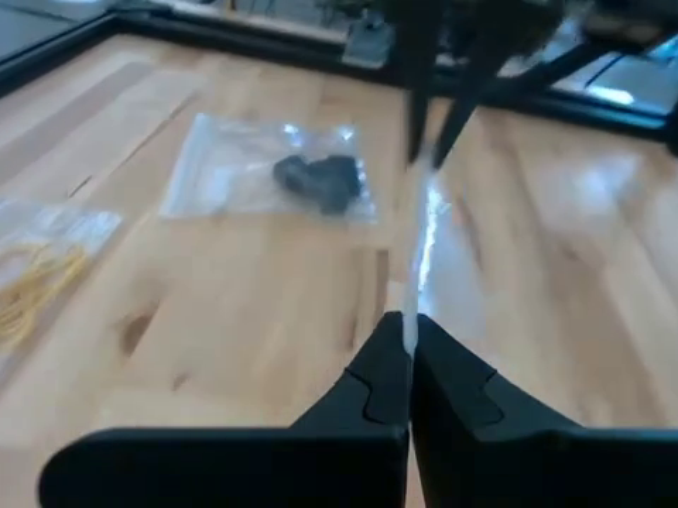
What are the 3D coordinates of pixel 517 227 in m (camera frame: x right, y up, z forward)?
(0.151, 0.022, 0.379)

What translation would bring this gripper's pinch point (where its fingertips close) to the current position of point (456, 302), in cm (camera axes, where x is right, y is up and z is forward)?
(6.3, -1.3, 19.4)

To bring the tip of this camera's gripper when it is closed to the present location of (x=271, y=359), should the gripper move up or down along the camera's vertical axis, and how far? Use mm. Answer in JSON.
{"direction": "down", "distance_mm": 37}

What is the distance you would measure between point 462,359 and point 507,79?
57.1 cm

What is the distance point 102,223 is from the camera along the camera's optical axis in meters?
0.313

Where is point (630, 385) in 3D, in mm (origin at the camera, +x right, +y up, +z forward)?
(179, -81, 267)

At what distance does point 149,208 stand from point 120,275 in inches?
2.69

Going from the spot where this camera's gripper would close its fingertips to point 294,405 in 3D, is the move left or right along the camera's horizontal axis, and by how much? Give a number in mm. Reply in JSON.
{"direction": "left", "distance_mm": 39}

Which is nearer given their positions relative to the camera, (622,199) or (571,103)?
(622,199)

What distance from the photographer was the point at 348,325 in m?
0.276

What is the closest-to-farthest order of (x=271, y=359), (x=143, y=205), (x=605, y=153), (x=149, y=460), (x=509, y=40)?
(x=149, y=460)
(x=509, y=40)
(x=271, y=359)
(x=143, y=205)
(x=605, y=153)

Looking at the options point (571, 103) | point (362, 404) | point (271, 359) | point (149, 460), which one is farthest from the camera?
point (571, 103)

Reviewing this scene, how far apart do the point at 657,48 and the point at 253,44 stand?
18.84 inches

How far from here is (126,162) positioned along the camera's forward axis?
37.1 cm

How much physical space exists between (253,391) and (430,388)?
17.6 cm

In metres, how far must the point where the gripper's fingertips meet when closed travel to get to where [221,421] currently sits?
0.146

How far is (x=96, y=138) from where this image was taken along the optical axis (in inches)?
15.44

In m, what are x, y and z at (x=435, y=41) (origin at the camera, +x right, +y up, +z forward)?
(0.042, 0.092, 0.196)

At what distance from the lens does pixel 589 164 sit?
49.2 cm

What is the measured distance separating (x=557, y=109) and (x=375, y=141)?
0.890 ft

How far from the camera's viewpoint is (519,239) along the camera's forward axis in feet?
1.204

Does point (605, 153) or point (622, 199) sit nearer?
point (622, 199)

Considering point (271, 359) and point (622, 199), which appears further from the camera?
point (622, 199)

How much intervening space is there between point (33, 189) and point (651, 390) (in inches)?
16.93

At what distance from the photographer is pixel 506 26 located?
0.187 meters

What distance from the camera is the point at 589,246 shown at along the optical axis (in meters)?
0.374

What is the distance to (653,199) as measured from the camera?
0.454 m
